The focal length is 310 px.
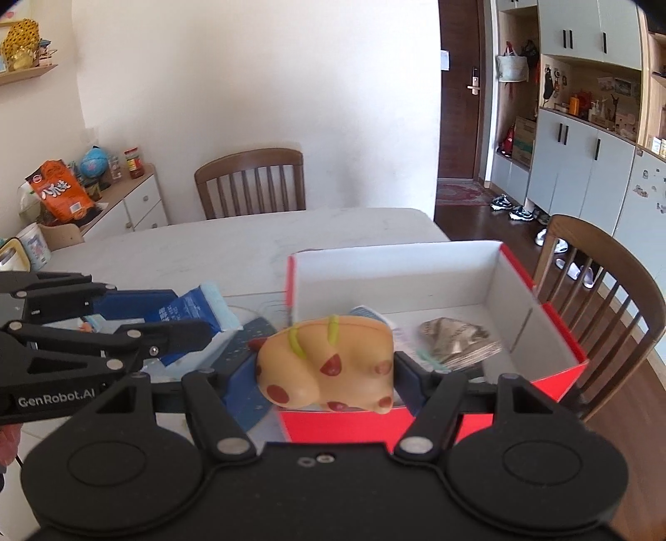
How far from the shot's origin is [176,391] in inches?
3.22

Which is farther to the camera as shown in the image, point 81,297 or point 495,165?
point 495,165

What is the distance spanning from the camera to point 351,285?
0.392 metres

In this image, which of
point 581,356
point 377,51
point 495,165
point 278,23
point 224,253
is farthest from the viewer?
point 495,165

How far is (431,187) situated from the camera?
132.1 cm

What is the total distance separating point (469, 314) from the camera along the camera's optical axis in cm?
40.7

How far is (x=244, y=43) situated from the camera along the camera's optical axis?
902 mm

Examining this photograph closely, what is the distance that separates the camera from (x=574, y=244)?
60.0cm

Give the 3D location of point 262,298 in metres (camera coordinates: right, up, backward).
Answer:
(-0.098, -0.019, -0.474)

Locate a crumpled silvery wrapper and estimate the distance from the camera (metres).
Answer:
(458,343), 0.314 metres

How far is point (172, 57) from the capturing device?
89.0 centimetres

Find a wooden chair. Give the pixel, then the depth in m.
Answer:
[250, 183], 1.240 m

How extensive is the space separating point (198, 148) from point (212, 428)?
1.366 metres

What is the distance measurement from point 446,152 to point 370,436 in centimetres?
306.8

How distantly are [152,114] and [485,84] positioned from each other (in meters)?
2.761

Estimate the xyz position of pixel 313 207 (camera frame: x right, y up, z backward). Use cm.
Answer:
(-5.7, 35.0, -136.8)

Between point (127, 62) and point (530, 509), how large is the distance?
1.562 metres

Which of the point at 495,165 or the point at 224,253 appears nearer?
the point at 224,253

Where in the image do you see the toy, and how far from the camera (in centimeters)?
[329, 362], 12.2 centimeters

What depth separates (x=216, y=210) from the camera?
124.4 centimetres
